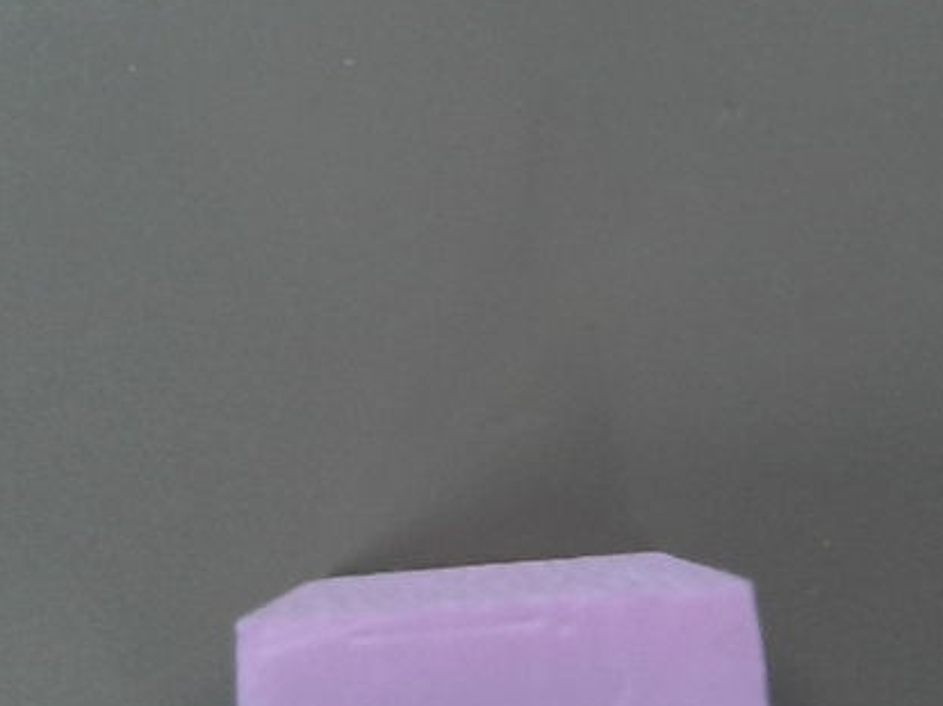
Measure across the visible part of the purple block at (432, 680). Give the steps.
Actual span ≈ 6.6 cm
Endpoints: (238, 680), (764, 680)
Span in the image = 764 − 238 = 526 px
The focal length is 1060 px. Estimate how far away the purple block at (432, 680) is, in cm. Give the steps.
Distance = focal length × actual span ÷ span in the image = 1060 × 6.6 ÷ 526 = 13.3 cm
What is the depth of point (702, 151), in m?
0.198
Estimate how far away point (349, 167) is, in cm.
20.3
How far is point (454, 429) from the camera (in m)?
0.192
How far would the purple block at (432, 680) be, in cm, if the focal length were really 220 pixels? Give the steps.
Distance = focal length × actual span ÷ span in the image = 220 × 6.6 ÷ 526 = 2.8 cm
